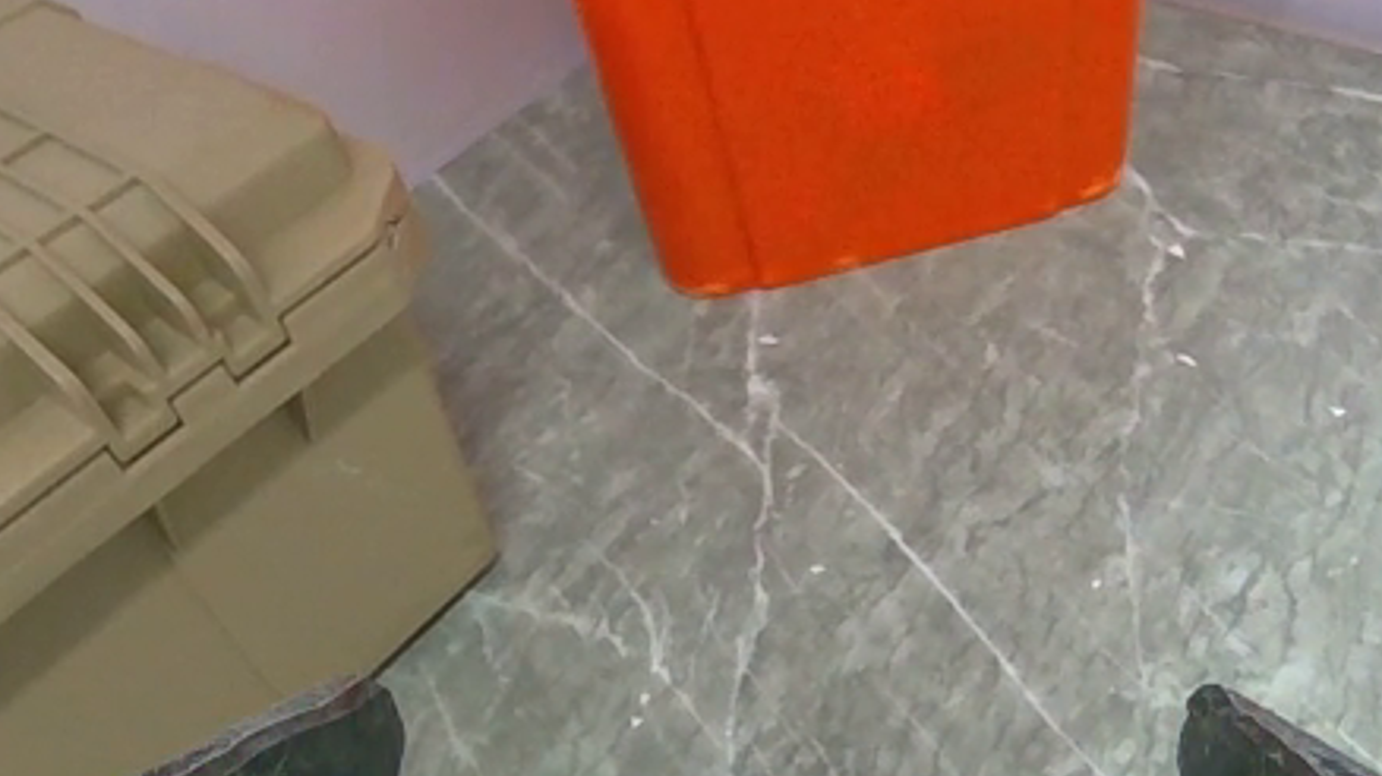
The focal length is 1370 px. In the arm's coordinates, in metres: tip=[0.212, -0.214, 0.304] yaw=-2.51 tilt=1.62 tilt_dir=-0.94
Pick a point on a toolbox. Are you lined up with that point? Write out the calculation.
Toolbox: pixel (58, 506)
Where the gripper would land if lowered vertically: below the image
Offset right in the image ≈ -0.219 m
Offset up in the image ≈ 0.161 m
Image right, in the arm's axes = (cos(yaw), sin(yaw)) = (cos(-2.51), sin(-2.51)) = (-0.807, -0.590)
Image up, in the arm's axes = (-sin(yaw), cos(yaw)) = (0.590, -0.807)
Move = offset right * image right + offset up * image up = -0.219 * (-0.807, -0.590) + 0.161 * (0.590, -0.807) = (0.272, -0.001) m
Goal = tip + move = (0.212, -0.214) + (0.272, -0.001) = (0.484, -0.215) m
Length of the move = sqrt(0.272^2 + (-0.001)^2) = 0.272 m
Lined up (within 0.02 m)? 0.272 >= 0.02, so no
